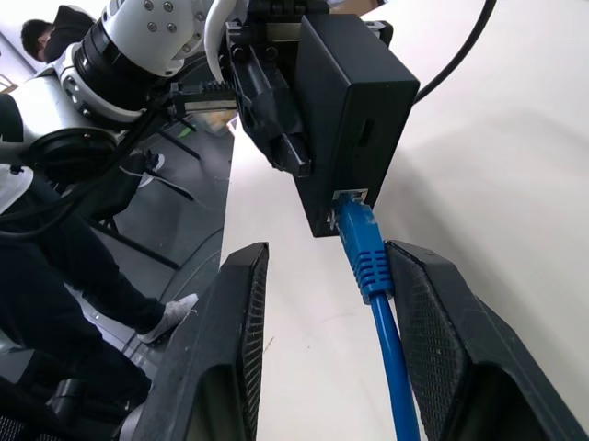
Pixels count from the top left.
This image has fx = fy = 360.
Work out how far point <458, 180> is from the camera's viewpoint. 9.6 inches.
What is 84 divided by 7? 12
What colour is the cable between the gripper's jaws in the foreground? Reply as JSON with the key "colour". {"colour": "blue"}
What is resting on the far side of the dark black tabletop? The tabletop isn't black; it is white.
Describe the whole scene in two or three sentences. A gripper's two jaws are around a network-style cable that is plugged into a box-shaped device above a table. Another robot arm is next to the device at the top of the view. People are partly visible in the background on the left, beyond the table's edge.
